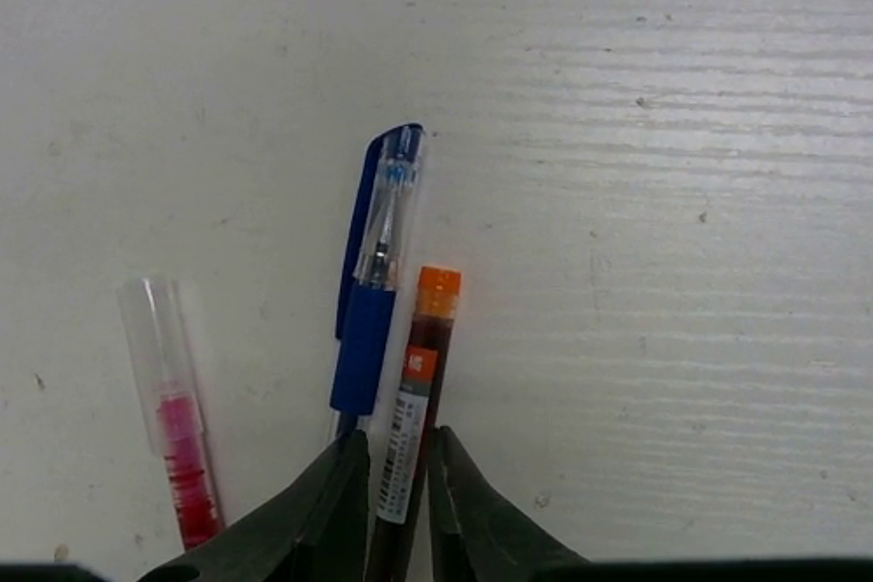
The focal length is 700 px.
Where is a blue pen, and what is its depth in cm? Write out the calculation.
Position in the image: (370, 269)
Endpoints: (342, 273), (396, 283)
Span in pixels = √((396 − 342)² + (283 − 273)²) = 55 px
Physical span ≈ 1.3 cm
Distance from the camera = focal length × physical span / span in pixels = 700 × 1.3 / 55 = 16.5 cm
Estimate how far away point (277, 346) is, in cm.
16.5
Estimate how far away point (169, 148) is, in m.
0.17
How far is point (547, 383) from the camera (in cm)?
15.4
